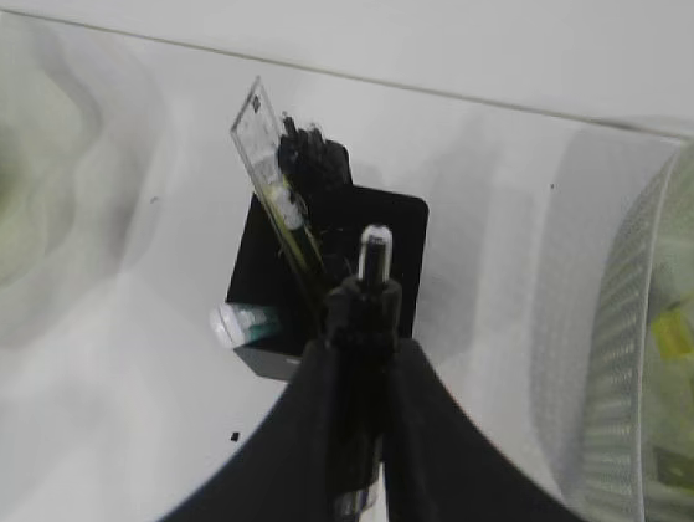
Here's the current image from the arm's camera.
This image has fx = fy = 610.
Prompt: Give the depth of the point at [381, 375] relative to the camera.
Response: roughly 0.110 metres

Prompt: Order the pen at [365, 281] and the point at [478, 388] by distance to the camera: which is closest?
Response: the pen at [365, 281]

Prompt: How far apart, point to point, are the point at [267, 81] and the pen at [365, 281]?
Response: roughly 0.308 metres

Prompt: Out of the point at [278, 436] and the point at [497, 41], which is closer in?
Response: the point at [278, 436]

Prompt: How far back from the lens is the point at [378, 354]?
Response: roughly 0.114 metres

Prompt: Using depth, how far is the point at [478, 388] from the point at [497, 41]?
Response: roughly 0.228 metres

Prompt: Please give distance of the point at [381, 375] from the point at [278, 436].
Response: roughly 0.030 metres

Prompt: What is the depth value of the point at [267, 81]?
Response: roughly 0.395 metres

